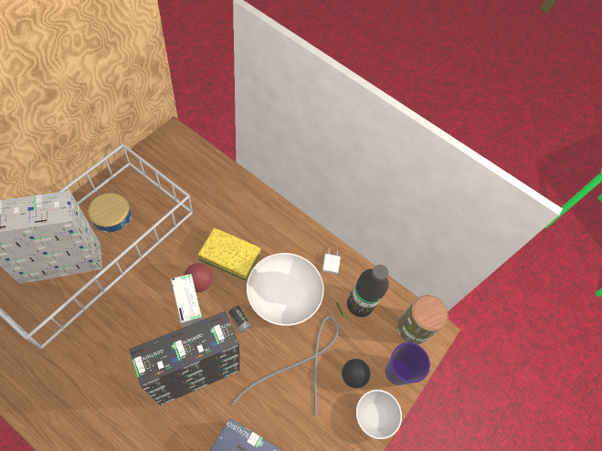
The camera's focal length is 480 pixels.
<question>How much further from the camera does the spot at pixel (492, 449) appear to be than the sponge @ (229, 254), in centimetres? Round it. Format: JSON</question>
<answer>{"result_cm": 71}</answer>
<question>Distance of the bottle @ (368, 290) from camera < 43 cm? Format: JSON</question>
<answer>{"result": false}</answer>
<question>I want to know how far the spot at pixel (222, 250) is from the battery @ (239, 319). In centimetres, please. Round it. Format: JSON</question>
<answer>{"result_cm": 16}</answer>
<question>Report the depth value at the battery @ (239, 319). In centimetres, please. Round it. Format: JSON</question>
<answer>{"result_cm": 98}</answer>
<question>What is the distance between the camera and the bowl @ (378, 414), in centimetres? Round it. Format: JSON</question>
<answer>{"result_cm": 94}</answer>
